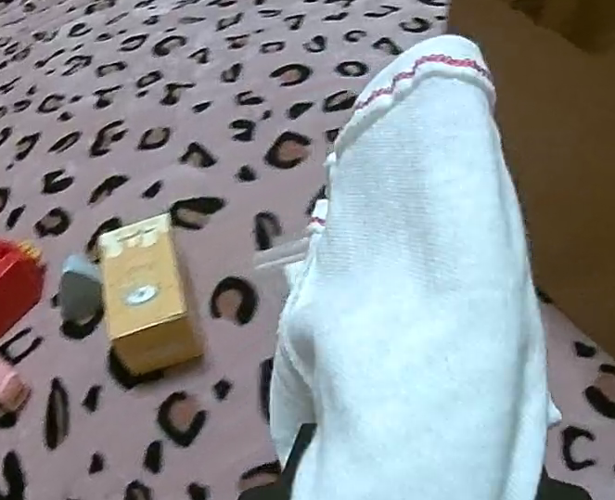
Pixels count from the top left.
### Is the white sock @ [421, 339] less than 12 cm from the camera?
Yes.

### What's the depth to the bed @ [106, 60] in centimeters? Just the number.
57.5

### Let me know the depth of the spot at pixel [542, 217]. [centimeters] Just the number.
28.8

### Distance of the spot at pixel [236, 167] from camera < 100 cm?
Yes.

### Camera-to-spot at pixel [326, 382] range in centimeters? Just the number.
9.0

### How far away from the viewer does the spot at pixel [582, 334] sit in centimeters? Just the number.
30.7

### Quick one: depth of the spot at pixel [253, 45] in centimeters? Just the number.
54.2

